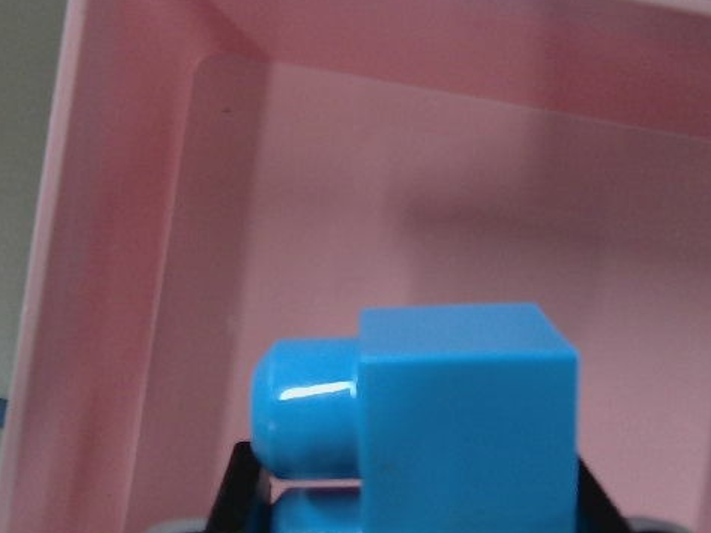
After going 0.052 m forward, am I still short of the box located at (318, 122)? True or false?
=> True.
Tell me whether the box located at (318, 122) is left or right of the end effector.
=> left
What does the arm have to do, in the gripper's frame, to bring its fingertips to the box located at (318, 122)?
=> Left by 0.027 m / up by 0.083 m / forward by 0.099 m.
